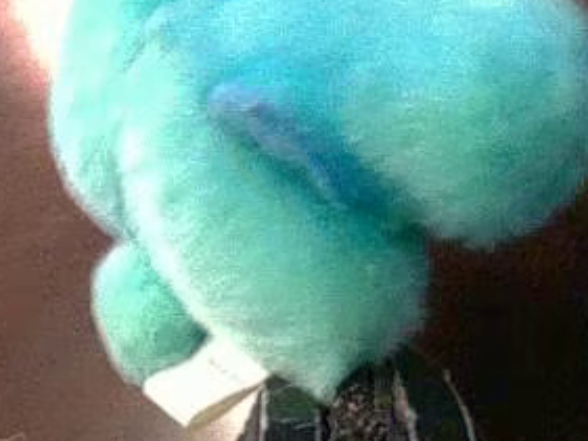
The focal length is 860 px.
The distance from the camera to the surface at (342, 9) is 89mm.
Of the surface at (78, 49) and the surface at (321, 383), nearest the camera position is the surface at (321, 383).
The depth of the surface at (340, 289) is 85mm.
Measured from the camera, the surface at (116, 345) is 123mm away.
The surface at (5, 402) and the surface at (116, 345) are 107mm apart.
